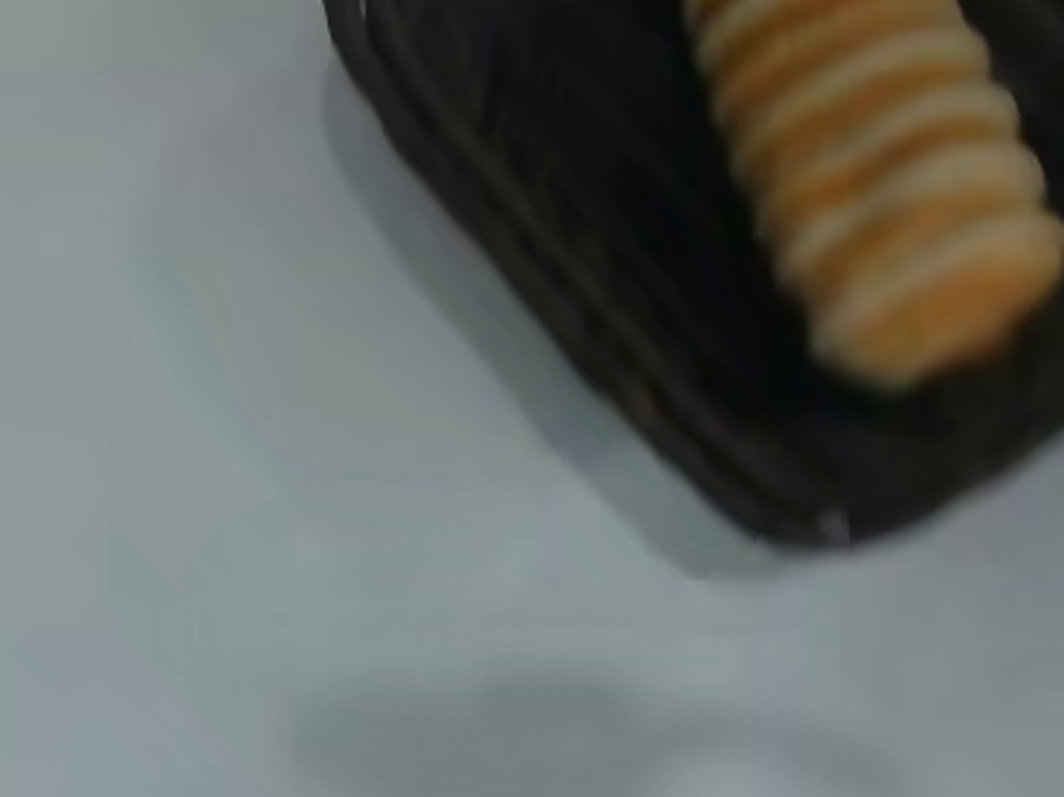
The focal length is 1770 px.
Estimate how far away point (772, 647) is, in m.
0.503
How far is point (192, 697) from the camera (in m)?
0.522
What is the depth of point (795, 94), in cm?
44.3
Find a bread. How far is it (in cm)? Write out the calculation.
Position in the image: (874, 131)
Edge pixels: (731, 170), (988, 65)
Apparent size = sqrt((988 - 731)**2 + (170 - 65)**2) = 278 px
Real size ~ 6.7 cm
Distance from the camera = focal length * real size / apparent size = 1770 * 6.7 / 278 = 42.7 cm
